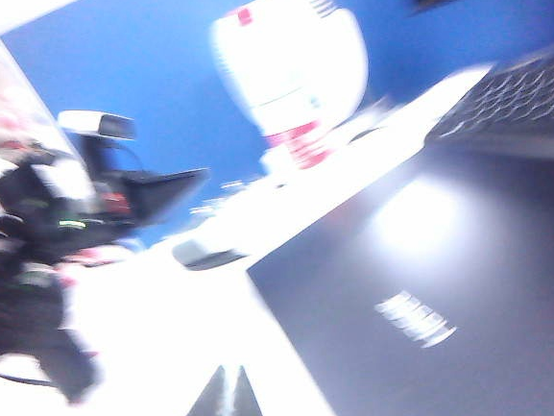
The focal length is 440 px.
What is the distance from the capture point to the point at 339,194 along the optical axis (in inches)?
18.96

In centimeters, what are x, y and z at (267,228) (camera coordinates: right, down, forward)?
(-1.1, 2.3, 50.5)

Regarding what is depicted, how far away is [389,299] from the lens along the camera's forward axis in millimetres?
277

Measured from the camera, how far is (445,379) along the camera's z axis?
0.208 m

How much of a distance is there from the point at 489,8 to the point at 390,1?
0.176 meters

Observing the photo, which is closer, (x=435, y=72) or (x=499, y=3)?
(x=499, y=3)

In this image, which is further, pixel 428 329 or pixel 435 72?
pixel 435 72

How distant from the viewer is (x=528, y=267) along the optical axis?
0.792 feet

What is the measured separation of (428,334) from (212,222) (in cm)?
47.0

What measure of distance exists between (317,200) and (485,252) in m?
0.244

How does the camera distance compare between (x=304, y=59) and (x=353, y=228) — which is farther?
(x=304, y=59)

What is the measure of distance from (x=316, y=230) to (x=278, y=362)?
0.522 feet

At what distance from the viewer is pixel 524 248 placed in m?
0.256

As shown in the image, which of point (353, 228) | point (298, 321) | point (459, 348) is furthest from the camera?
point (353, 228)

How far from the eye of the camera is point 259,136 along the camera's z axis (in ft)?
2.474

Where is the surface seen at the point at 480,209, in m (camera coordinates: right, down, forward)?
(0.143, 0.001, 0.310)

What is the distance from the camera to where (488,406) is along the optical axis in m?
0.187

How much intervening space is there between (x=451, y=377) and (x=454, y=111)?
0.347 m

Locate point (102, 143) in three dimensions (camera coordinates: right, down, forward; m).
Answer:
(-0.178, -0.066, 0.443)

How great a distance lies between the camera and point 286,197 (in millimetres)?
565

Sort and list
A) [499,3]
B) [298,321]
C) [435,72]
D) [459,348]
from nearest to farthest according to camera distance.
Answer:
[459,348], [298,321], [499,3], [435,72]

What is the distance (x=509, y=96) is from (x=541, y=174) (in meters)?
0.158

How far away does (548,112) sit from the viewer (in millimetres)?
378
